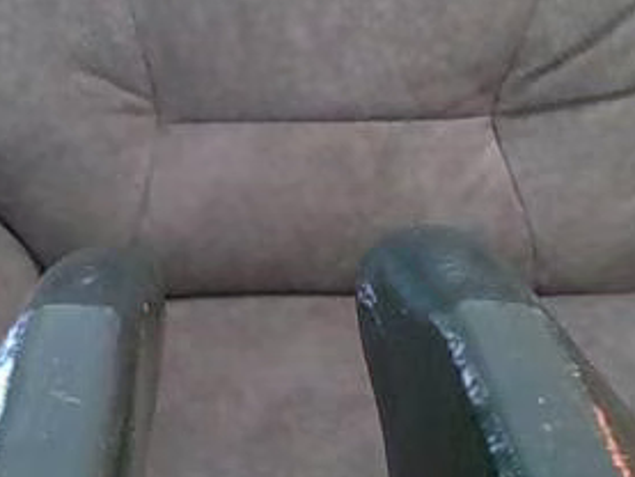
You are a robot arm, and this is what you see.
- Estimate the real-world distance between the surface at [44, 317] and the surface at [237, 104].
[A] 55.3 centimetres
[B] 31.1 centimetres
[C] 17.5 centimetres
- [A]
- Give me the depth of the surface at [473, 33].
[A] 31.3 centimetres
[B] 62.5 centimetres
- [B]
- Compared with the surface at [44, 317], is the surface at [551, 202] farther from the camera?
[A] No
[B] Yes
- [B]
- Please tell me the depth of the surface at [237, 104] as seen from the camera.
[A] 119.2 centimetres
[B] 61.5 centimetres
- [B]
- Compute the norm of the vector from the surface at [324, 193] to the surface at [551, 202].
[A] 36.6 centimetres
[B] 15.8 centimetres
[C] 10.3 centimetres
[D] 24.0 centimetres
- [B]
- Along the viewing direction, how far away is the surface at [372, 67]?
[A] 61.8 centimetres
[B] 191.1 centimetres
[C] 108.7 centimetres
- [A]
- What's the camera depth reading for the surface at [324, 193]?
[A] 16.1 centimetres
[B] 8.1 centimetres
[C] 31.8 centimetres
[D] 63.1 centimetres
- [D]
